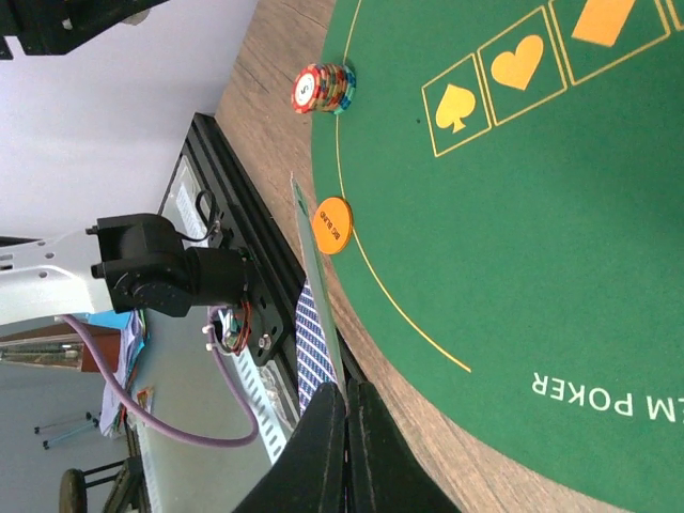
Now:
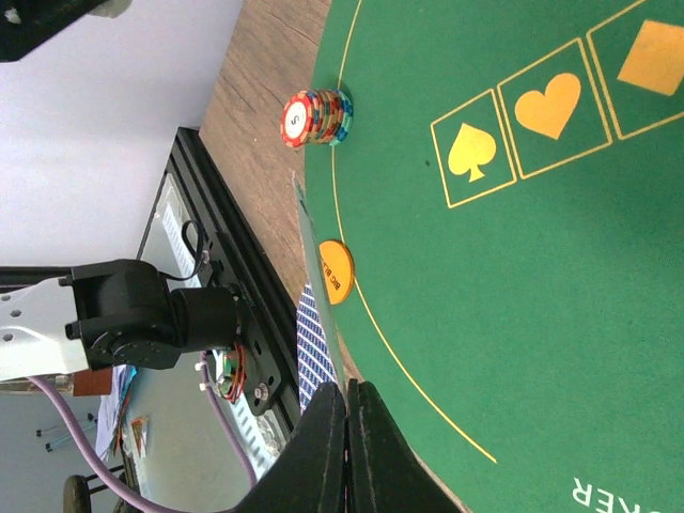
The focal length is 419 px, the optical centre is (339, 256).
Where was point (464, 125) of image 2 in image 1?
[449, 86]
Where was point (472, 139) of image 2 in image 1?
[456, 97]
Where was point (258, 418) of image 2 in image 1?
[260, 368]
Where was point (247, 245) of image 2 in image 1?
[256, 212]
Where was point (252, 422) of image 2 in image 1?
[255, 374]
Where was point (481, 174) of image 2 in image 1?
[462, 125]
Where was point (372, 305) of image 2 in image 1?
[367, 250]
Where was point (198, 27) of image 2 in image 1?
[218, 19]
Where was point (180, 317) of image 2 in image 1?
[193, 270]
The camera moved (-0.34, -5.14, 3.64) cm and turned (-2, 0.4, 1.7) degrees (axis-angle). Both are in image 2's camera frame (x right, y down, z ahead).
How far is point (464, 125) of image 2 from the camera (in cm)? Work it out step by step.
Match in image 1: (449, 86)
Lens distortion: small
With the camera's turn undone = (449, 86) rotated by (2, -0.4, -1.7) degrees = (442, 66)
Shift in y = 66 - 125 = -59 px
Pixels from centre = 66 - 256 = -190 px
Depth = (focal length * move down - pixels from centre * move ahead) / shift = (419 * (-5.14) - (-190) * 3.64) / (-59) = (-2153.66 - (-691.6)) / (-59) = -1462.06 / (-59) = 24.8 cm
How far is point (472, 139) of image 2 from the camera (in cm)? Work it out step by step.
Match in image 1: (456, 97)
Lens distortion: small
With the camera's turn undone = (456, 97) rotated by (2, -0.4, -1.7) degrees = (449, 77)
Shift in y = 77 - 139 = -62 px
Pixels from centre = 77 - 256 = -179 px
Depth = (focal length * move down - pixels from centre * move ahead) / shift = (419 * (-5.14) - (-179) * 3.64) / (-62) = (-2153.66 - (-651.56)) / (-62) = -1502.1 / (-62) = 24.2 cm
